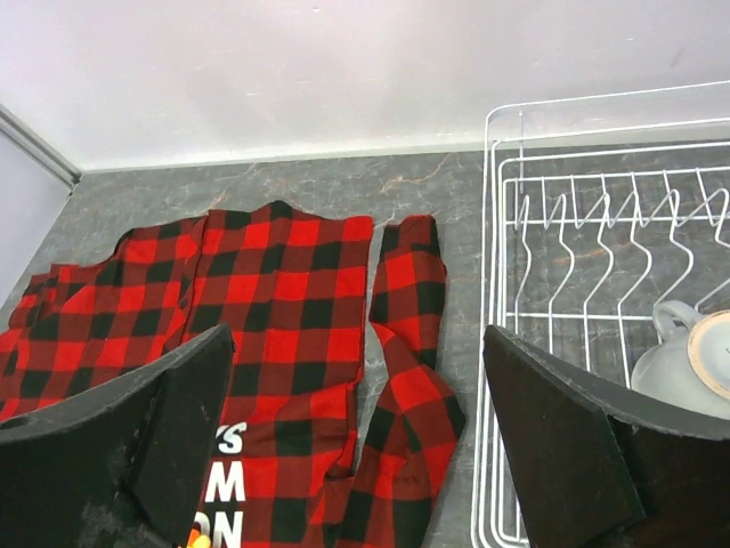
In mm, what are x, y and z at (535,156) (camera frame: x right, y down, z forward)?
(203, -139, 521)

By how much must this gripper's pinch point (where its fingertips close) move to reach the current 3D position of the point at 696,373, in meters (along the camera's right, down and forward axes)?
(0.216, 0.043, 0.135)

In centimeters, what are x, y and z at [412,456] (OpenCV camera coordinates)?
(4.3, 15.8, 39.0)

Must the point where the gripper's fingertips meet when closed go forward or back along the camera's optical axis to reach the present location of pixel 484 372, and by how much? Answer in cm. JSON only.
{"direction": "forward", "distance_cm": 27.8}

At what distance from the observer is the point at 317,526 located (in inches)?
15.76

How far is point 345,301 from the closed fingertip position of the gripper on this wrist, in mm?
369

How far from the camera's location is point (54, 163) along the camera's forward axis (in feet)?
2.695

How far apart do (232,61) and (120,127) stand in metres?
0.279

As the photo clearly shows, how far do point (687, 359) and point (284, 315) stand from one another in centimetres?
38.8

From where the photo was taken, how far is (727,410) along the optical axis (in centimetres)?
27.6

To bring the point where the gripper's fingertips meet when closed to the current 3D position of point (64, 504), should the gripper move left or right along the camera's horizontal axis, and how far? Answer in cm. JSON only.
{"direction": "left", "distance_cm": 4.3}

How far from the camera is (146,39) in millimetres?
566

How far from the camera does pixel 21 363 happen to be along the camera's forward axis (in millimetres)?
600

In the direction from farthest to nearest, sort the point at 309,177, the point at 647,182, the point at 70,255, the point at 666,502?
the point at 70,255 > the point at 309,177 > the point at 647,182 > the point at 666,502

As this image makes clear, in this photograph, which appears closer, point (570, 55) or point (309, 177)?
point (570, 55)

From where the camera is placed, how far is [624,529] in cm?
7.2

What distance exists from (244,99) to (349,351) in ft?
1.259

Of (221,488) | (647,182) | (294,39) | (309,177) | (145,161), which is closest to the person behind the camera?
(221,488)

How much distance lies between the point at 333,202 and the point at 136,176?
1.316 ft

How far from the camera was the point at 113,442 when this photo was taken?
7.9 centimetres

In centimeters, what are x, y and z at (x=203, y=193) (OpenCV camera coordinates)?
(-24.8, -12.7, 69.2)

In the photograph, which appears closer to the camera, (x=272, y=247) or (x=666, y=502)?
(x=666, y=502)

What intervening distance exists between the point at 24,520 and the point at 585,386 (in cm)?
9.9

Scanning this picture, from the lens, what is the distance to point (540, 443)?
0.104 metres

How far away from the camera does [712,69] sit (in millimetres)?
459

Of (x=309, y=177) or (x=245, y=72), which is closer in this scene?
(x=245, y=72)

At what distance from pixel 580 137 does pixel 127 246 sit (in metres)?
0.633
